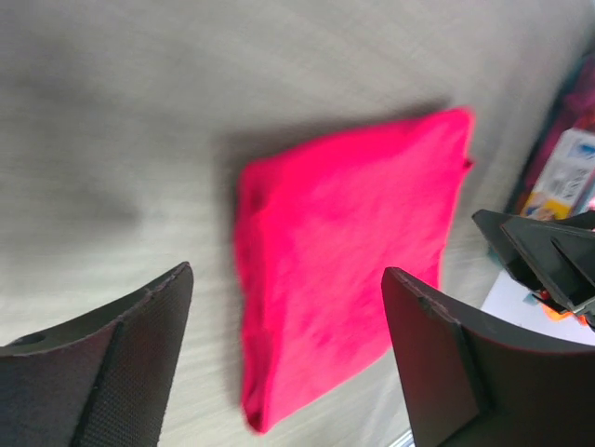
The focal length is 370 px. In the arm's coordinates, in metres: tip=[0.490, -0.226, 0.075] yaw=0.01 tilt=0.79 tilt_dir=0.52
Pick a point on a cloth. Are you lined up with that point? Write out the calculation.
Cloth: pixel (356, 202)
Where the gripper would land if lowered vertically: (218, 220)
Gap right in the picture ≈ 0.079 m
Gap up in the picture ≈ -0.006 m (as if seen from straight overhead; perspective puts the point's pixel above the landing spot)
Picture right, in the arm's axes = (cos(yaw), sin(yaw)) = (cos(0.01), sin(0.01)) = (1.000, 0.010)
Picture up, in the arm's axes = (-sin(yaw), cos(yaw)) = (-0.010, 1.000)
Move = gap right × picture right + gap up × picture up = 0.079 × (1.000, 0.010) + (-0.006) × (-0.010, 1.000) = (0.079, -0.005) m
New position = tip + move = (0.490, -0.226) + (0.079, -0.005) = (0.569, -0.231) m
Distance to move = √(0.079² + (-0.005)²) = 0.079 m
Lined up (within 0.02 m)? 0.079 ≥ 0.02, so no
